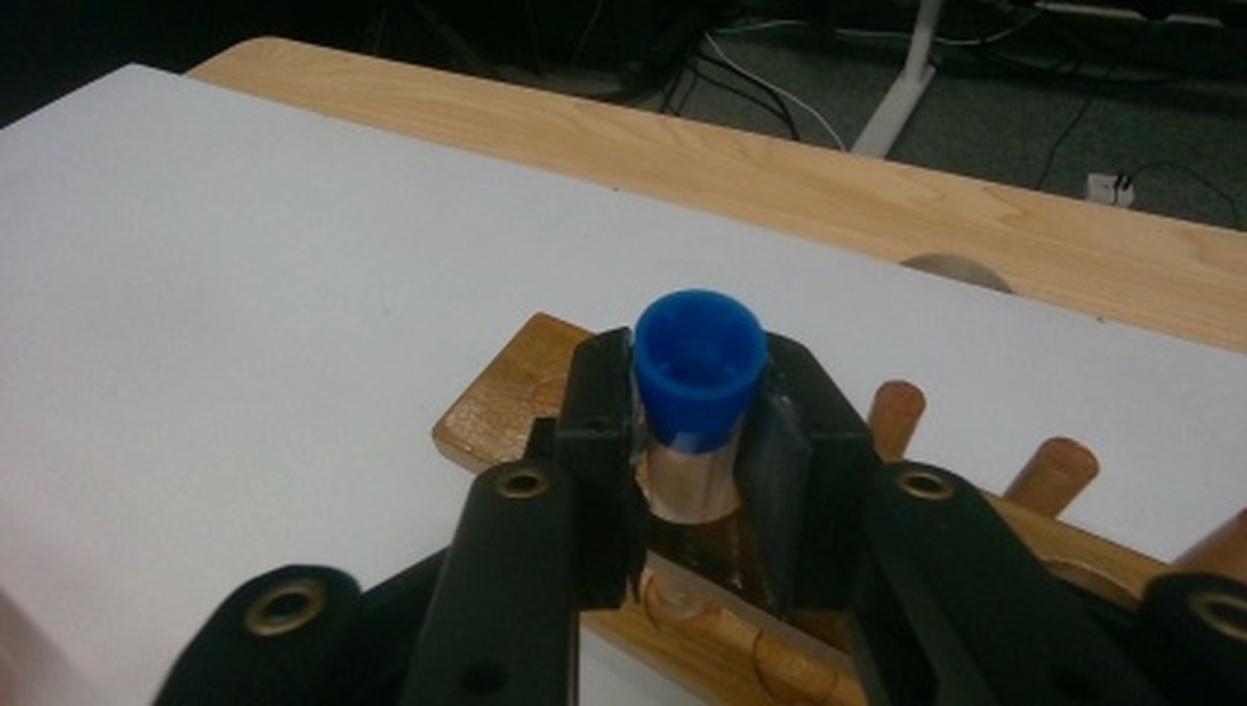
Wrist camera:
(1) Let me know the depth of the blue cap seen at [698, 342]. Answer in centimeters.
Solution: 9.1
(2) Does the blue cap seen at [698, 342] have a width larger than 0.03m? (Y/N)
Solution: N
